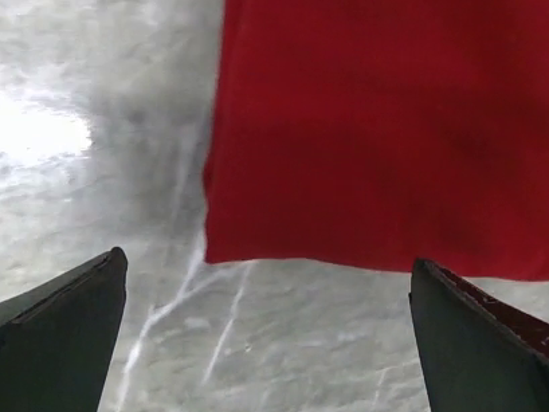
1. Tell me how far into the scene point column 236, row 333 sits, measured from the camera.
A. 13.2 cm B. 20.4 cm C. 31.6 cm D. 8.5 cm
B.
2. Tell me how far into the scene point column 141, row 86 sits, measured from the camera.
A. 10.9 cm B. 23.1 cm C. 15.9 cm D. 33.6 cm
C.
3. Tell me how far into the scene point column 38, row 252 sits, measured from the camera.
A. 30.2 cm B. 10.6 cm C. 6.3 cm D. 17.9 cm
D.
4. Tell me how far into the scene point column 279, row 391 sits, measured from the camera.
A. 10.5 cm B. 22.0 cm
B.
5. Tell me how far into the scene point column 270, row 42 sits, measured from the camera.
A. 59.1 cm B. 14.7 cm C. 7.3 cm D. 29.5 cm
B.
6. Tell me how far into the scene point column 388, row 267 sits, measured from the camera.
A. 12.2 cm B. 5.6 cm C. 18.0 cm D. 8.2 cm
C.
